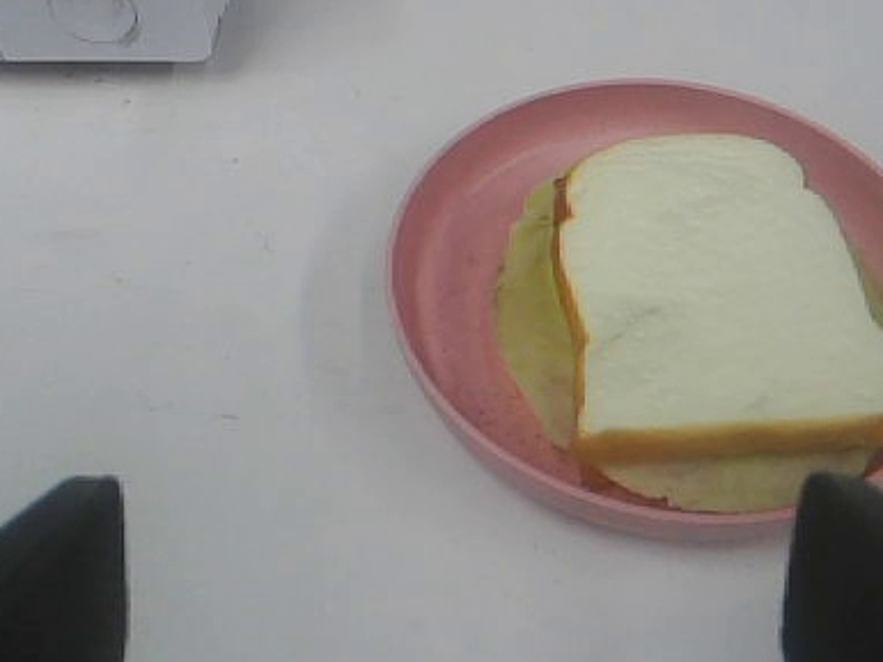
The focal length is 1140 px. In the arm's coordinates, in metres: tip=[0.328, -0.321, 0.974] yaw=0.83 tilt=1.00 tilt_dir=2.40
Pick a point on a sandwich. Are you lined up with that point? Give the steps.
Sandwich: at (725, 308)
Spot straight below the gripper: below the image
Gap right in the image ≈ 0.094 m
Gap up in the image ≈ 0.166 m
Image right, in the arm's axes = (cos(yaw), sin(yaw)) = (cos(0.83), sin(0.83)) = (0.675, 0.738)
Image up, in the arm's axes = (-sin(yaw), cos(yaw)) = (-0.738, 0.675)
Move = gap right × image right + gap up × image up = 0.094 × (0.675, 0.738) + 0.166 × (-0.738, 0.675) = (-0.059, 0.181) m
New position = tip + move = (0.328, -0.321) + (-0.059, 0.181) = (0.269, -0.140) m
Length of the move = √((-0.059)² + 0.181²) = 0.190 m
Lined up (within 0.02 m)? 0.190 ≥ 0.02, so no
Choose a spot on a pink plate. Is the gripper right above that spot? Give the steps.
Pink plate: at (450, 246)
Spot straight below the gripper: below the image
Gap right in the image ≈ 0.004 m
Gap up in the image ≈ 0.225 m
Image right, in the arm's axes = (cos(yaw), sin(yaw)) = (cos(0.83), sin(0.83)) = (0.675, 0.738)
Image up, in the arm's axes = (-sin(yaw), cos(yaw)) = (-0.738, 0.675)
Move = gap right × image right + gap up × image up = 0.004 × (0.675, 0.738) + 0.225 × (-0.738, 0.675) = (-0.163, 0.155) m
New position = tip + move = (0.328, -0.321) + (-0.163, 0.155) = (0.165, -0.166) m
Length of the move = √((-0.163)² + 0.155²) = 0.225 m
Lined up (within 0.02 m)? 0.225 ≥ 0.02, so no
